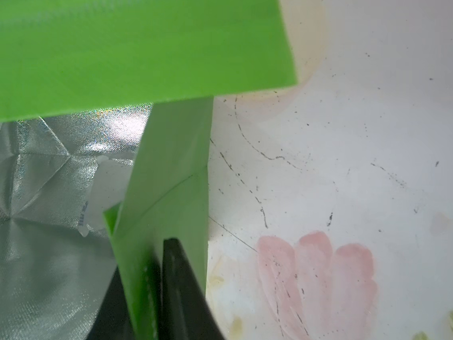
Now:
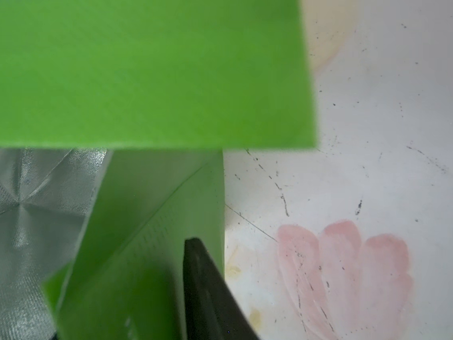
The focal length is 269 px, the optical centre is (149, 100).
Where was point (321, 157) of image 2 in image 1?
[296, 173]
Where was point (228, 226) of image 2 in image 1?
[212, 238]
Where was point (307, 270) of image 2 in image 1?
[284, 279]
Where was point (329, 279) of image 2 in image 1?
[304, 286]
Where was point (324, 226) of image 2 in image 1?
[299, 237]
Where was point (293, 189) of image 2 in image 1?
[271, 202]
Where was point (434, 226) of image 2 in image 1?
[394, 235]
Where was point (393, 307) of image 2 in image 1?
[360, 311]
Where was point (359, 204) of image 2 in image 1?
[330, 216]
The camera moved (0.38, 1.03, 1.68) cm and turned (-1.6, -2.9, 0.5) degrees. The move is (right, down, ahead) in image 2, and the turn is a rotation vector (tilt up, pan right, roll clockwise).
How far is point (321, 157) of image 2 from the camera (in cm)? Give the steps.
Match in image 1: (296, 173)
Lens distortion: small, but non-square pixels can throw off triangulation
Depth ~ 25.1 cm
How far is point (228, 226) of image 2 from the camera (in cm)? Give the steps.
Match in image 1: (212, 238)
Lens distortion: small, but non-square pixels can throw off triangulation
Depth ~ 26.5 cm
